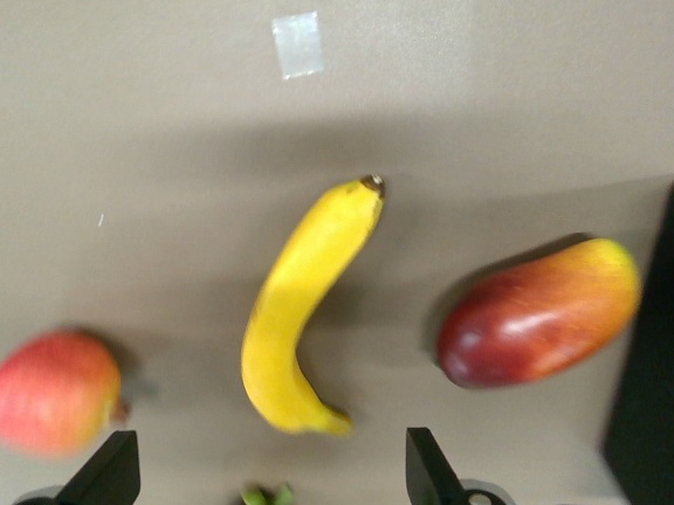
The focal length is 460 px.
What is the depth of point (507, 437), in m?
0.341
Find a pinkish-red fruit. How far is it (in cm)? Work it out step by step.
Location: (53, 393)
Opposite edges: (21, 347), (89, 443)
Span in pixels = sqrt((89 - 21)^2 + (443 - 347)^2) = 118 px
Real span: about 7.5 cm
Distance = focal length * real span / span in pixels = 460 * 7.5 / 118 = 29.2 cm
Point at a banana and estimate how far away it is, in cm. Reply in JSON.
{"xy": [300, 316], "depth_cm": 26.9}
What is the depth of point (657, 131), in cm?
24.9
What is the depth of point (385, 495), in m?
0.372
